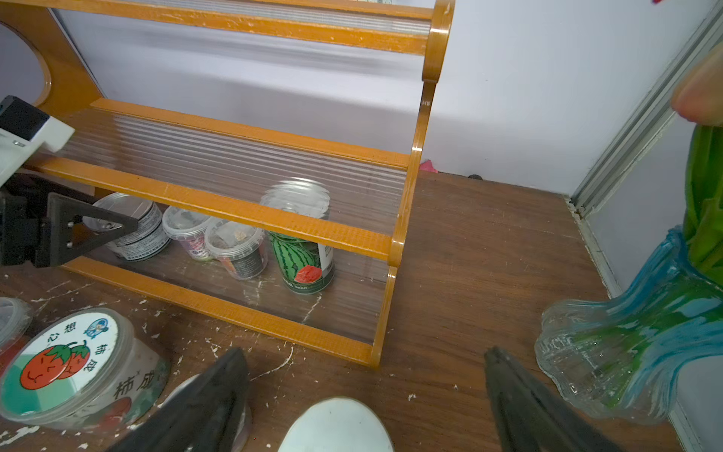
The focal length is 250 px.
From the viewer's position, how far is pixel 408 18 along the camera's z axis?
201 millimetres

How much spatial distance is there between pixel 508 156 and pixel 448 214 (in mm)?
177

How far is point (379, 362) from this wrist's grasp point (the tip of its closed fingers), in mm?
236

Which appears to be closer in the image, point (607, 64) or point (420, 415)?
point (420, 415)

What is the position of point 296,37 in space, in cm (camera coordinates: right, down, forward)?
(-4.2, -10.7, 16.0)

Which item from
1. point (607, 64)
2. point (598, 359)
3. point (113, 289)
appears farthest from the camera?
point (607, 64)

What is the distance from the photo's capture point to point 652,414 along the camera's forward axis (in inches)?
8.77

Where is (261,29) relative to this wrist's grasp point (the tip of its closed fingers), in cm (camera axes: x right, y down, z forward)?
(-6.6, -16.5, 6.7)

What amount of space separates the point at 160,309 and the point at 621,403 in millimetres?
523

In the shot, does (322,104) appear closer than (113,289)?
No

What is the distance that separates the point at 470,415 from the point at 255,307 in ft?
0.92

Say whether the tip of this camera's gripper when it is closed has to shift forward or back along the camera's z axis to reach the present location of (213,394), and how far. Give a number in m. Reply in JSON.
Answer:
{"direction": "back", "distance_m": 0.017}

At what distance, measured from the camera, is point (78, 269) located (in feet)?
1.11

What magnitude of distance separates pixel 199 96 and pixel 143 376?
21.76 inches

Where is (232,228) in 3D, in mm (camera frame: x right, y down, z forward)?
(-166, 10, 323)

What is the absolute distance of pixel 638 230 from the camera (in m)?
0.42

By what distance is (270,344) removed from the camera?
0.31 metres

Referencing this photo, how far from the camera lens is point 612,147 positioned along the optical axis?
467 millimetres

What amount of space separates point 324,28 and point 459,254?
0.36 metres

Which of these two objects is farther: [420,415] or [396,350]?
[396,350]

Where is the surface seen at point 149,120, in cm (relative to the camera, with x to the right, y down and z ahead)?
(-29.8, -12.9, 35.2)

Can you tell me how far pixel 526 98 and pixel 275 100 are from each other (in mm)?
489

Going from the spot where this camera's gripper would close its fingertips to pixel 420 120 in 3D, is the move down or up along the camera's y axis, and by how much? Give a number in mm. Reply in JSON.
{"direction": "up", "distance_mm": 140}

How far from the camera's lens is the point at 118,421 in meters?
0.24

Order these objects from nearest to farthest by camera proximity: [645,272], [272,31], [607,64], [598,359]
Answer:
[272,31] → [645,272] → [598,359] → [607,64]

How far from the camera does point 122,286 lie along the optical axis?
332mm

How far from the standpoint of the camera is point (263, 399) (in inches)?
10.79
